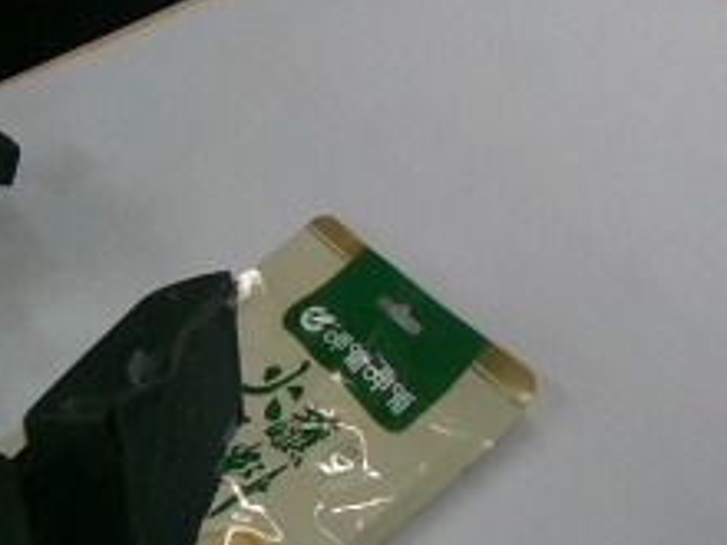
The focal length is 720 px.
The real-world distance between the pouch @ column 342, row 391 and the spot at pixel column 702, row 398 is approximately 0.132 metres.
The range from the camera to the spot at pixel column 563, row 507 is 0.235 metres.
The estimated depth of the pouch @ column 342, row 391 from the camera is 0.265 metres.
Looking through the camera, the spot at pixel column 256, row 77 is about 0.396 metres away.
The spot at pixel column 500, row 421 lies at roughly 0.240 metres from the camera.
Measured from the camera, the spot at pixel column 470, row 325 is 0.283 metres away.
